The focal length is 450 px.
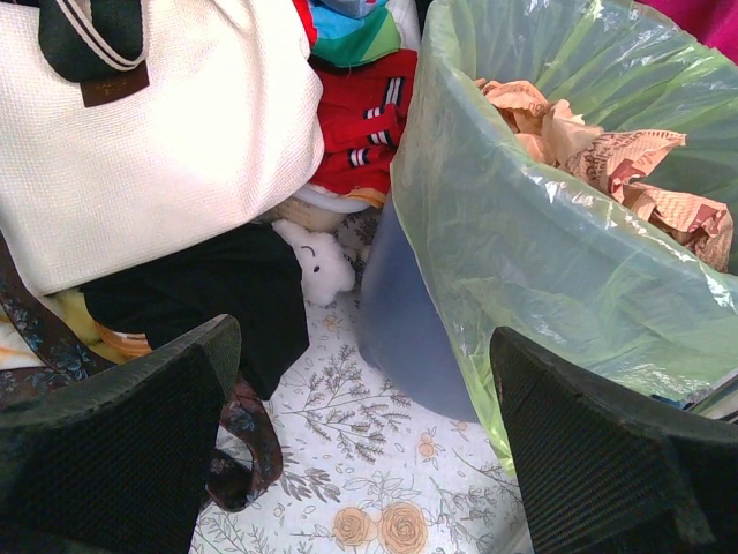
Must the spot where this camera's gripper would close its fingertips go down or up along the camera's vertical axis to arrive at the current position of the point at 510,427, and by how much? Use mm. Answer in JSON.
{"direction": "down", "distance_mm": 26}

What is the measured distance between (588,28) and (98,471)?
14.66 inches

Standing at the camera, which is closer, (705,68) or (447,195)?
(447,195)

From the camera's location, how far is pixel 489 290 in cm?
21.5

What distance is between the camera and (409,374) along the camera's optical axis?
1.137 ft

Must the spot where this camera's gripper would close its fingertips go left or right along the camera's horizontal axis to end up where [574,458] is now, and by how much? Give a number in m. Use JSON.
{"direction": "right", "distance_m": 0.044}

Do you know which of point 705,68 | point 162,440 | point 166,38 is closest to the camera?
point 162,440

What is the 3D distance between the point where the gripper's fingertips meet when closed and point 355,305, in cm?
29.9

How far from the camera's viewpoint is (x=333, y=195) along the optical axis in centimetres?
39.2

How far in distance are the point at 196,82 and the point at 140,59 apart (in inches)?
1.76

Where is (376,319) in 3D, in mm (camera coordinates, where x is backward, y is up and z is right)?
(-350, -26, 7)

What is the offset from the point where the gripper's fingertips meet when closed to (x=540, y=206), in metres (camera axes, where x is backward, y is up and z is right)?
(-0.021, 0.046, 0.067)

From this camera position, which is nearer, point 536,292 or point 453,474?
point 536,292

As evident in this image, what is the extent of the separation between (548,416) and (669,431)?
1.45 inches

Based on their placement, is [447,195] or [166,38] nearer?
[447,195]

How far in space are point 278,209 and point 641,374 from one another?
1.043 feet

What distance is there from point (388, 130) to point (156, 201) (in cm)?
18.2

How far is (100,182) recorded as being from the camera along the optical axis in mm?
311

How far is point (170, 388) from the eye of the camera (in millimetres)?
101

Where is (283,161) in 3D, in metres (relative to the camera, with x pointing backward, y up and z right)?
(-0.320, 0.089, -0.061)

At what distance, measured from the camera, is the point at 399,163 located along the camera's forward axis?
275 mm

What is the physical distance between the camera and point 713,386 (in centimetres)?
22.7

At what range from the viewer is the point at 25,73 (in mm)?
303

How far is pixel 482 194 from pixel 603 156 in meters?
0.086

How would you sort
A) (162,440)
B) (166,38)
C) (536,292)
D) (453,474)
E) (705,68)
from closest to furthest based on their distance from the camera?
(162,440) < (536,292) < (705,68) < (166,38) < (453,474)

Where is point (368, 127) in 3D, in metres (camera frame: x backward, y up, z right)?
(-0.360, 0.126, 0.000)

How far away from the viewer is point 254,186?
0.324 meters
